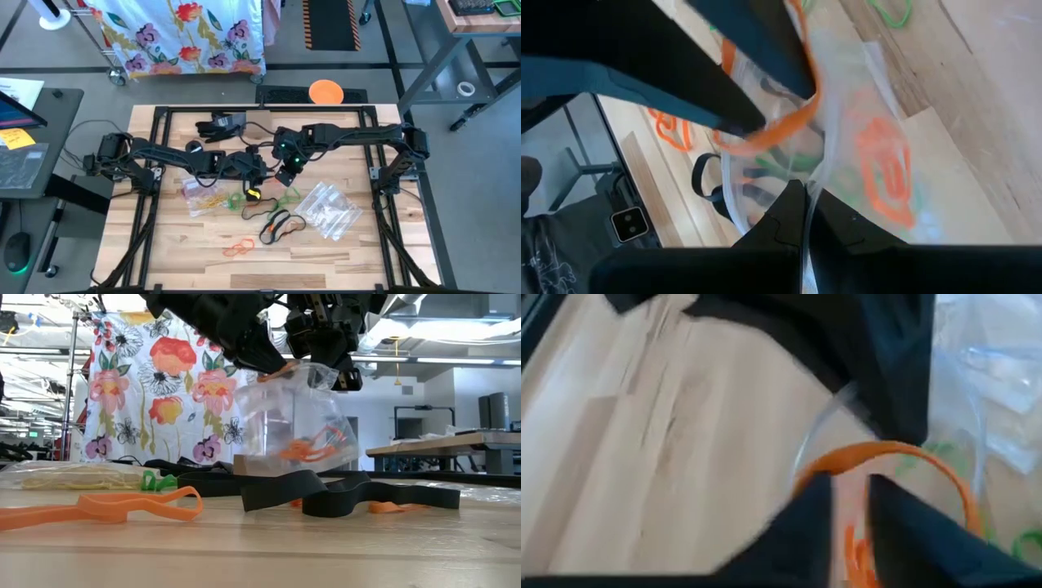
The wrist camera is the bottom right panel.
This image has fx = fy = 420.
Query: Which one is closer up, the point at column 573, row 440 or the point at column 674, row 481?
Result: point at column 674, row 481
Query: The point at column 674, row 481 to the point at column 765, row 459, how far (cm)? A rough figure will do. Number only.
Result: 7
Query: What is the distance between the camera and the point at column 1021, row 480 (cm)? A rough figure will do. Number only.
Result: 25
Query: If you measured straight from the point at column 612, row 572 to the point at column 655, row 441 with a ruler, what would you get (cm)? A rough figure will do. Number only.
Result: 10
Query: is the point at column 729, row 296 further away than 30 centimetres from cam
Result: nope
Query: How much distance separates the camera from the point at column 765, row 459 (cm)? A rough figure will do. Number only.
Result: 31
